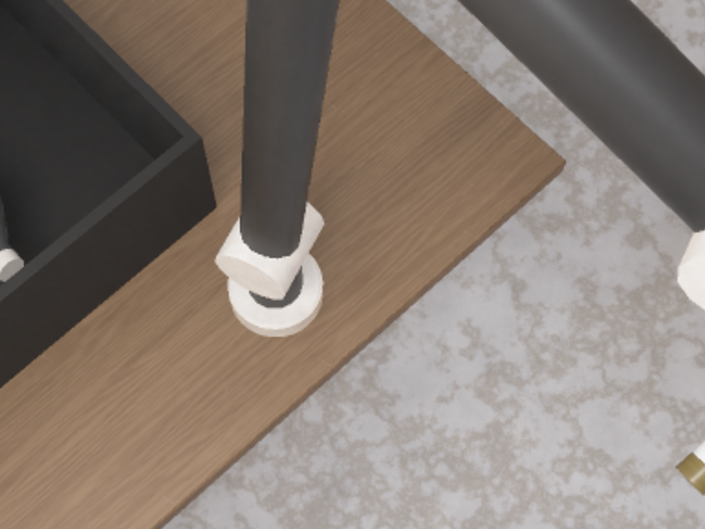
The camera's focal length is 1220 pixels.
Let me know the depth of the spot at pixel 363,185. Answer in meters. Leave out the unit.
1.42
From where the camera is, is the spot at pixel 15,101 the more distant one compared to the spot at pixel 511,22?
Yes.
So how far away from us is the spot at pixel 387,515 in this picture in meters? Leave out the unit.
2.00
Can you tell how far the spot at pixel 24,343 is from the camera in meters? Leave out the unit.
1.29
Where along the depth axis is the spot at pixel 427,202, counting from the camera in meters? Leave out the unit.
1.41
